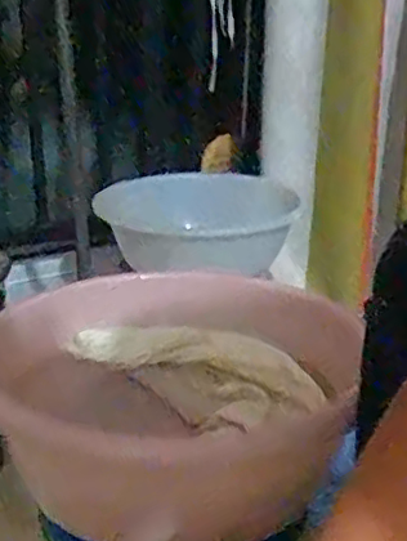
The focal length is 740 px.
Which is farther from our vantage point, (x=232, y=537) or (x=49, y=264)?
(x=49, y=264)

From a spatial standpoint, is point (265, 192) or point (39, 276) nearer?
point (265, 192)

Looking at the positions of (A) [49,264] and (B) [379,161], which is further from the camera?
(A) [49,264]

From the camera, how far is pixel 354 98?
1365 mm

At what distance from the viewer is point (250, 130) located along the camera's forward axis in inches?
65.83

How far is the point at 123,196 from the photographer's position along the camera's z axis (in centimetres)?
131.1

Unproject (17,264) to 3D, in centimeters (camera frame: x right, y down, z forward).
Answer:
(-37.6, -1.2, 147.9)

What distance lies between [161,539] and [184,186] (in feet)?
2.78

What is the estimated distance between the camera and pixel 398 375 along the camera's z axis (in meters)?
0.53

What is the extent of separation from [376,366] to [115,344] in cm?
33.7

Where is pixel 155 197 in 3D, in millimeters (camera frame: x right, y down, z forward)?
(-88, -130, 1343)

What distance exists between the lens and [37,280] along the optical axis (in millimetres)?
1525

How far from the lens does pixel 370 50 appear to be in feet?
4.41

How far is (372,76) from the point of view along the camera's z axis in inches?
53.78

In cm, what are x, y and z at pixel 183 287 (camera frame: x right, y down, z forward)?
(-2.3, 2.0, 83.1)

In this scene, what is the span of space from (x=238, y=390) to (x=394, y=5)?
858mm

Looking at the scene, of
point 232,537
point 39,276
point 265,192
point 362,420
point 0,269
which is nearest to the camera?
point 362,420

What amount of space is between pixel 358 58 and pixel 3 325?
86.1 cm

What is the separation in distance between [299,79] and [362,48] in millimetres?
121

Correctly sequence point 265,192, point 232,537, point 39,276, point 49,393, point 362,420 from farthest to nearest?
point 39,276 → point 265,192 → point 49,393 → point 232,537 → point 362,420

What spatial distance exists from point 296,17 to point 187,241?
51.1 cm

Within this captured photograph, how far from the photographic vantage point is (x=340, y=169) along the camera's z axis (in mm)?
1404

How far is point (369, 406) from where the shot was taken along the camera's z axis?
534mm
